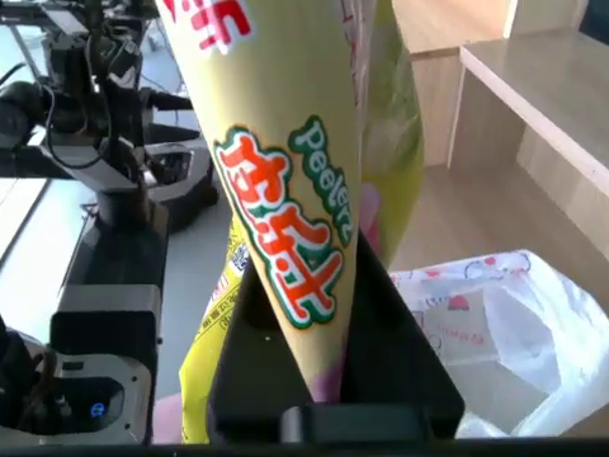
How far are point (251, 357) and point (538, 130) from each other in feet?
2.013

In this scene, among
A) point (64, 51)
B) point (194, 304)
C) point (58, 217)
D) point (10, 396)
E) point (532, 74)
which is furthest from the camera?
point (58, 217)

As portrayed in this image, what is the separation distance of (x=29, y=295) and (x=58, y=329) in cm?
152.5

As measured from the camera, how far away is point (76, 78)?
52.5 centimetres

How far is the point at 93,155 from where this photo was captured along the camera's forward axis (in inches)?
22.47

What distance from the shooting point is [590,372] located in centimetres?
48.2

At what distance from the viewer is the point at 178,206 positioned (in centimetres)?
192.4

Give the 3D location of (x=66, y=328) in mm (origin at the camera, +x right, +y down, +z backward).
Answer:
(-338, 142, -554)

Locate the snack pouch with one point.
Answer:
(292, 241)

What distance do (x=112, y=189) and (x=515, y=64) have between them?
0.682 meters

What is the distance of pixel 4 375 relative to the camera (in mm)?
394

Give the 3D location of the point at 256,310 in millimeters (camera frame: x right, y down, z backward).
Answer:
(-10, 17, -83)

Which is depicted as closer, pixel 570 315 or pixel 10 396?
pixel 10 396

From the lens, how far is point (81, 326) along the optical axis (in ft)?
1.828

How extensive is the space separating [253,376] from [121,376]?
52.9 centimetres

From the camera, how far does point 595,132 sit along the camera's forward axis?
20.34 inches

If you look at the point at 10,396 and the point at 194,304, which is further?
the point at 194,304

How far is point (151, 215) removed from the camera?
2.405 feet
